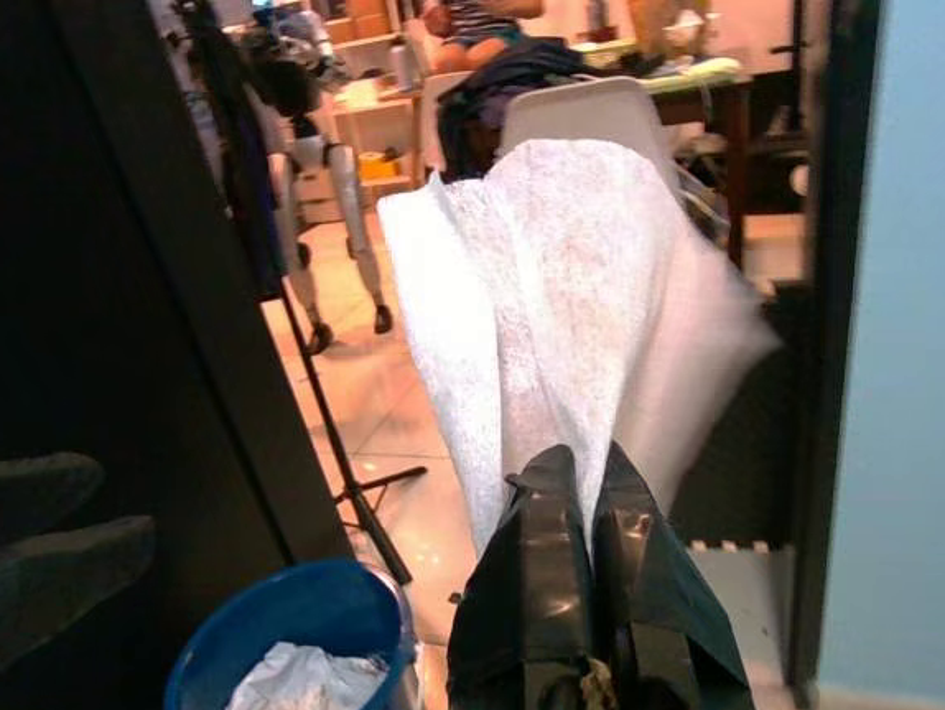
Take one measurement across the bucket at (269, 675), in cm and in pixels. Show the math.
Actual size: about 28.6 cm
Edges: (172, 675), (414, 675)
Apparent size = 414 - 172 = 242 px
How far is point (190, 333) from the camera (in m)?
0.921
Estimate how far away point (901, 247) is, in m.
0.554
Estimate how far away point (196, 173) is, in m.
0.946
